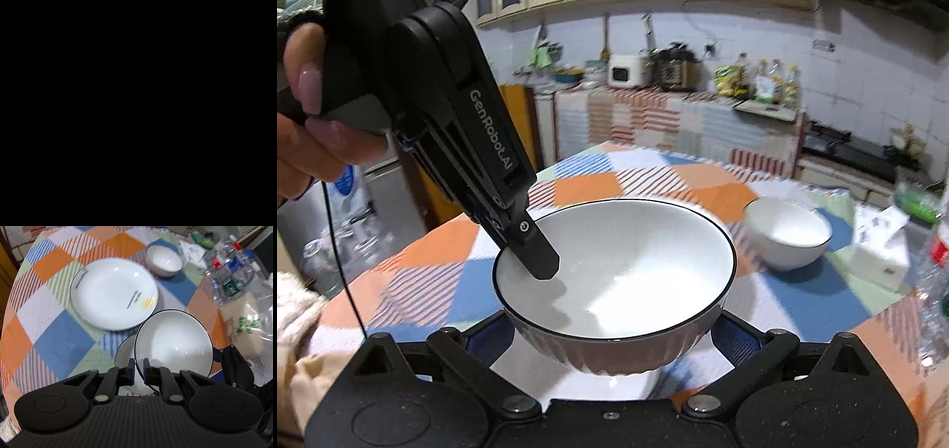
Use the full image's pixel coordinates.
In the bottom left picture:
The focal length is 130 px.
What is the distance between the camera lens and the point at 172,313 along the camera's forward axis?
7.26 inches

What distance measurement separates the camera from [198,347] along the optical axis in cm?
17.5

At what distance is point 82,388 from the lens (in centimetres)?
6.5

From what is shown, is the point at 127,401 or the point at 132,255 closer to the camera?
the point at 127,401

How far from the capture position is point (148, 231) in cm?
45.3

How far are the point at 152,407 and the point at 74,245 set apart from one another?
0.506 metres

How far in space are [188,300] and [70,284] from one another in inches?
14.05

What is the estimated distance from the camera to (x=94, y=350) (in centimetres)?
27.1

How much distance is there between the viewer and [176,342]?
19.1 centimetres

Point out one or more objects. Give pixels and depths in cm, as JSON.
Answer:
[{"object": "chequered tablecloth", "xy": [59, 332], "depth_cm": 26.0}, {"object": "large white plate", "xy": [112, 294], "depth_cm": 29.7}, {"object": "cardboard box", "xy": [242, 328], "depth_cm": 28.1}]

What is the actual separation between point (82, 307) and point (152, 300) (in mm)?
159

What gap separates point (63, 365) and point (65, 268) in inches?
11.07

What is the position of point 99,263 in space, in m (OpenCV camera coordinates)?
(-0.100, -0.177, 0.285)

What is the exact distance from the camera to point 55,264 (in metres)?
0.301

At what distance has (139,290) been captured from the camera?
1.019 ft

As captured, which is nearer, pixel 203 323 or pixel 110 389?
pixel 110 389

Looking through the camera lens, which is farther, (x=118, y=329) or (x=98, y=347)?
(x=98, y=347)

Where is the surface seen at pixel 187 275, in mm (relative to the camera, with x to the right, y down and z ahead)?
(184, -206, 415)
